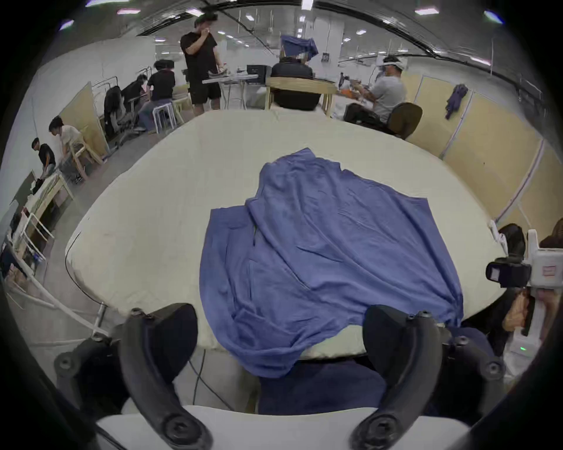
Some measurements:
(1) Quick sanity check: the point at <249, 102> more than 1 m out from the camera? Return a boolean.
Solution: True
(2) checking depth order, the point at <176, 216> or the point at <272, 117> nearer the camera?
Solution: point at <176, 216>
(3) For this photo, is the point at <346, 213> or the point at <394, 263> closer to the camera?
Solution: point at <394, 263>
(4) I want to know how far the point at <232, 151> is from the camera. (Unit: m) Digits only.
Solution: 0.495
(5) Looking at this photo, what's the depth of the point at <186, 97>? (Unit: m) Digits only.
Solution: 2.059
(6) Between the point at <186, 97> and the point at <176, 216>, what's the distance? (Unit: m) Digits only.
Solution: 3.202
